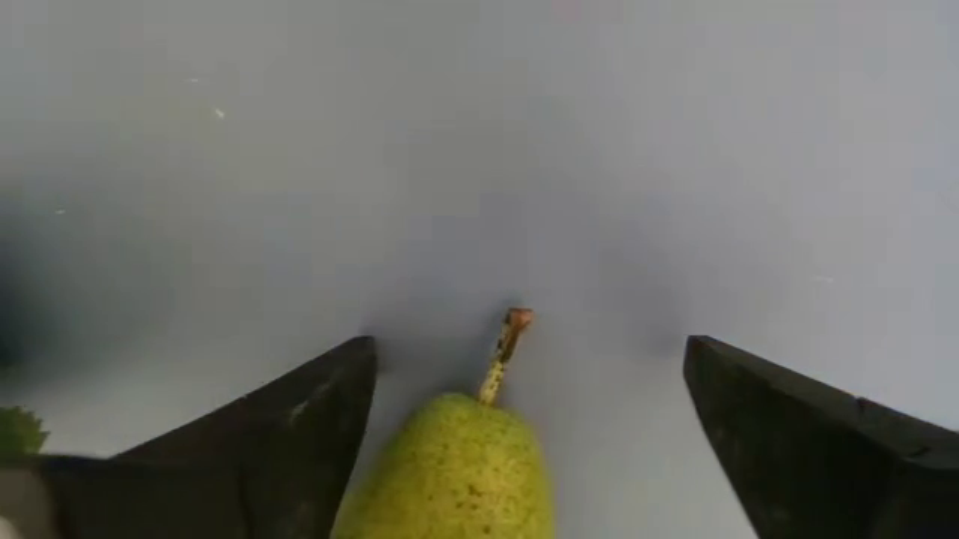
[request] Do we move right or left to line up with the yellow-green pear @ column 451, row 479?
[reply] Left
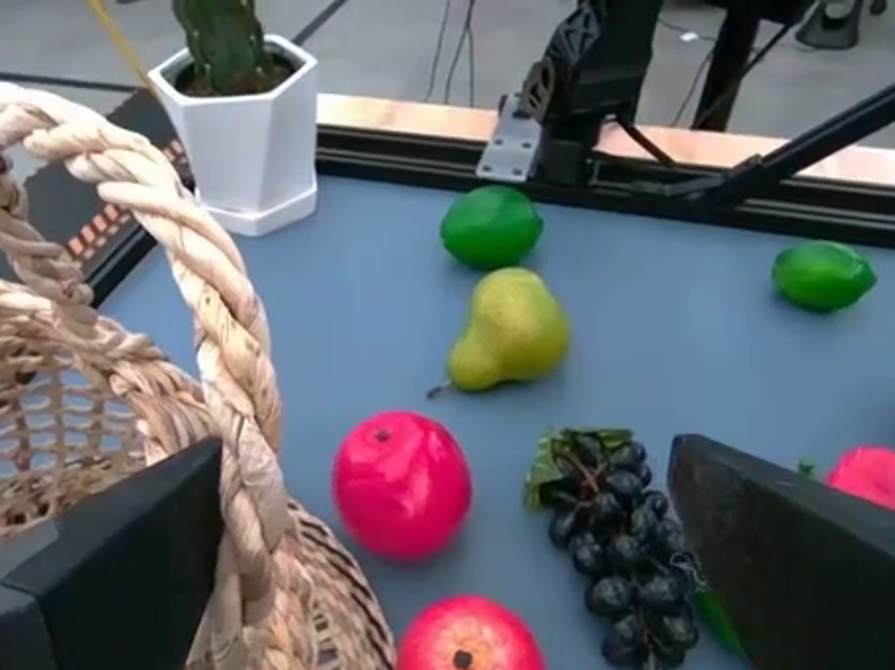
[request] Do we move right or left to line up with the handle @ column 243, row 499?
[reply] Left
